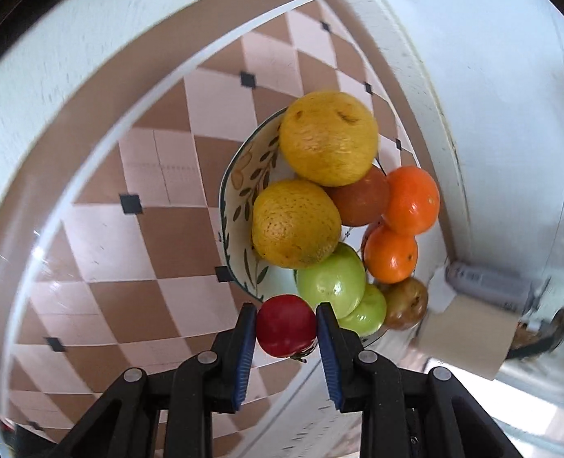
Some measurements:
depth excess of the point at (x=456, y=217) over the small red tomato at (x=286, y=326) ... 293 millimeters
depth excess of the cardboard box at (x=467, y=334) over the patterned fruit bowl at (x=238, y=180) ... 186 millimeters
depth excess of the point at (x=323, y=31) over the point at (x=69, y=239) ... 81 millimeters
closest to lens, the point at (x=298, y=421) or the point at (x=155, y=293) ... The point at (x=155, y=293)
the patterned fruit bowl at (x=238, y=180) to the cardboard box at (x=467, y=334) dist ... 497 millimeters
